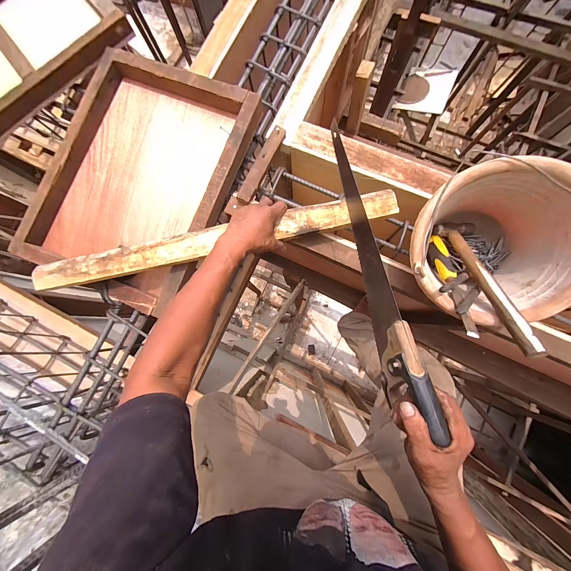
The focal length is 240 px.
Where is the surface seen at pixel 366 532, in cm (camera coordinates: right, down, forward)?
(8.6, 26.3, 25.7)

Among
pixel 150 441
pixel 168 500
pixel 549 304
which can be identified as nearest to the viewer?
pixel 168 500

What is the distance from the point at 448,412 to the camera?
0.28m

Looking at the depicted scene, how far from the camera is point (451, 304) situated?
40.7 cm

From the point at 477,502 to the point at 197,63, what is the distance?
105.14 inches

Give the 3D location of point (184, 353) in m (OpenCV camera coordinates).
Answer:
(-0.130, 0.087, 0.310)

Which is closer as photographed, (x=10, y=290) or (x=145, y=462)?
(x=145, y=462)

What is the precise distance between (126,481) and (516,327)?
0.50 metres

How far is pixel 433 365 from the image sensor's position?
1.692ft

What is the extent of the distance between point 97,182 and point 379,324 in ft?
2.32

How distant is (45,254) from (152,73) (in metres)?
0.47

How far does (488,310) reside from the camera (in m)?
0.41

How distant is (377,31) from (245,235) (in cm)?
119.3

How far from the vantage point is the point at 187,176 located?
0.56 metres

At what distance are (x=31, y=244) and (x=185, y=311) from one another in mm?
507

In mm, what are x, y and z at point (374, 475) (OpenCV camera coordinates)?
(163, 350, 444)

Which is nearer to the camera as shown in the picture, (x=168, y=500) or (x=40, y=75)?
(x=168, y=500)

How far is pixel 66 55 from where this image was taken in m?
0.62

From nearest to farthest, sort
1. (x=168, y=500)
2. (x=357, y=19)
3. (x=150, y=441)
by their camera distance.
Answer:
1. (x=168, y=500)
2. (x=150, y=441)
3. (x=357, y=19)

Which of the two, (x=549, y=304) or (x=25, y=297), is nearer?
(x=549, y=304)

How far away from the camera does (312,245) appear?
521 mm

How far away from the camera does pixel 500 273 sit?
479mm

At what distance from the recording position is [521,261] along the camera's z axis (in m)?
0.45
